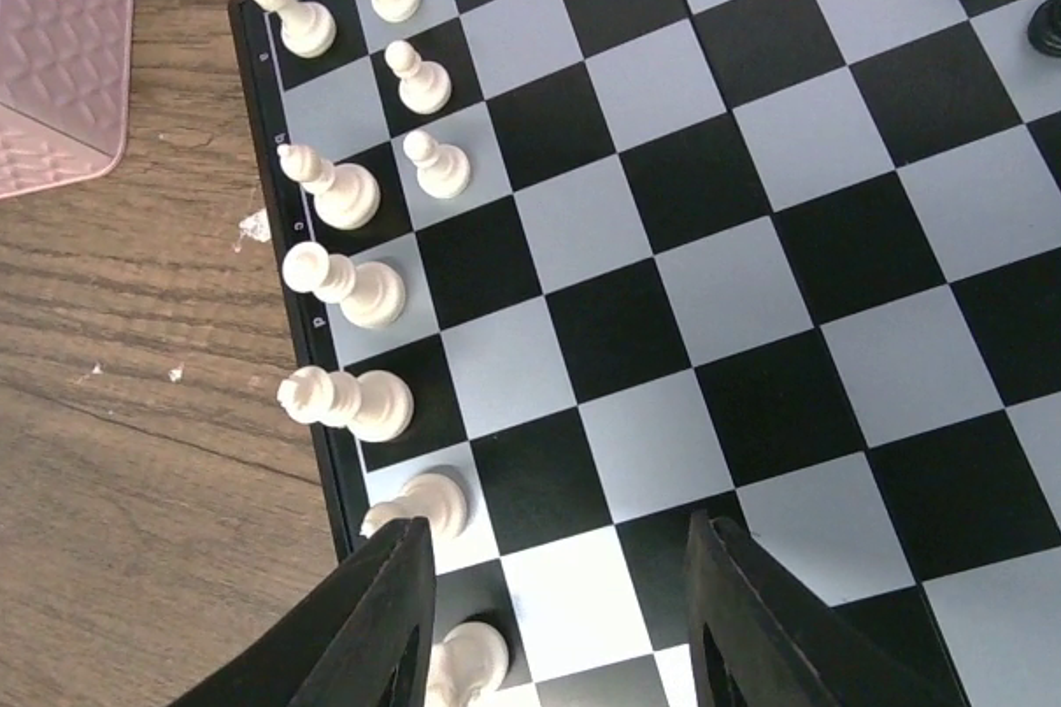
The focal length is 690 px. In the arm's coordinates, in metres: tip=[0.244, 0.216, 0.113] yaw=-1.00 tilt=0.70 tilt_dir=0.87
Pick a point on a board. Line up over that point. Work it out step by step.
Board: pixel (767, 269)
Where the gripper would land: (635, 520)
Error right in the picture ≈ 0.036 m
Error up in the picture ≈ 0.063 m
Picture right, in the arm's axes = (cos(yaw), sin(yaw)) = (cos(-1.00), sin(-1.00)) = (0.540, -0.841)
Picture up, in the arm's axes = (-sin(yaw), cos(yaw)) = (0.841, 0.540)
Move = error right × picture right + error up × picture up = 0.036 × (0.540, -0.841) + 0.063 × (0.841, 0.540) = (0.072, 0.004) m
Target = tip + move = (0.244, 0.216) + (0.072, 0.004) = (0.316, 0.220) m
Distance to move = √(0.072² + 0.004²) = 0.072 m
Lined up to begin with (within 0.02 m)? 0.072 ≥ 0.02, so no
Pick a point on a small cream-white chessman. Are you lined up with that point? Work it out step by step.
Small cream-white chessman: pixel (307, 20)
Where the gripper would land: (635, 520)
Error right in the picture ≈ -0.098 m
Error up in the picture ≈ 0.149 m
Picture right, in the arm's axes = (cos(yaw), sin(yaw)) = (cos(-1.00), sin(-1.00)) = (0.540, -0.841)
Picture up, in the arm's axes = (-sin(yaw), cos(yaw)) = (0.841, 0.540)
Move = error right × picture right + error up × picture up = -0.098 × (0.540, -0.841) + 0.149 × (0.841, 0.540) = (0.072, 0.163) m
Target = tip + move = (0.244, 0.216) + (0.072, 0.163) = (0.316, 0.379) m
Distance to move = √(0.072² + 0.163²) = 0.178 m
Lined up (within 0.02 m)? 0.178 ≥ 0.02, so no
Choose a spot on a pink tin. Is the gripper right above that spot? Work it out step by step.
Pink tin: pixel (62, 20)
Where the gripper would land: (635, 520)
Error right in the picture ≈ -0.192 m
Error up in the picture ≈ 0.161 m
Picture right, in the arm's axes = (cos(yaw), sin(yaw)) = (cos(-1.00), sin(-1.00)) = (0.540, -0.841)
Picture up, in the arm's axes = (-sin(yaw), cos(yaw)) = (0.841, 0.540)
Move = error right × picture right + error up × picture up = -0.192 × (0.540, -0.841) + 0.161 × (0.841, 0.540) = (0.032, 0.248) m
Target = tip + move = (0.244, 0.216) + (0.032, 0.248) = (0.276, 0.464) m
Distance to move = √(0.032² + 0.248²) = 0.250 m
Lined up (within 0.02 m)? 0.250 ≥ 0.02, so no
